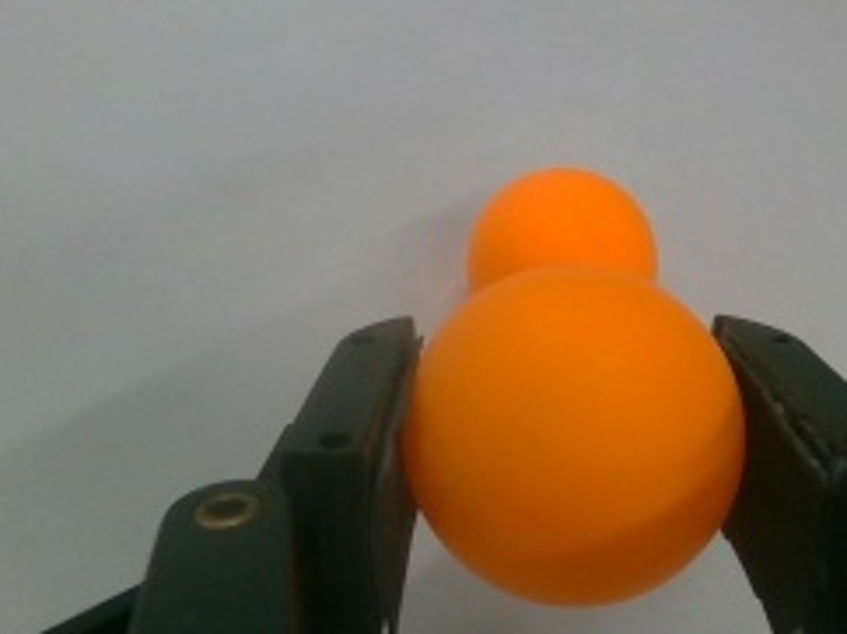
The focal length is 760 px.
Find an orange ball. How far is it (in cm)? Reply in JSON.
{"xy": [565, 218], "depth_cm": 14.8}
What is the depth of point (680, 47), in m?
0.25
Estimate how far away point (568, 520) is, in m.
0.07
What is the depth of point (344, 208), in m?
0.18
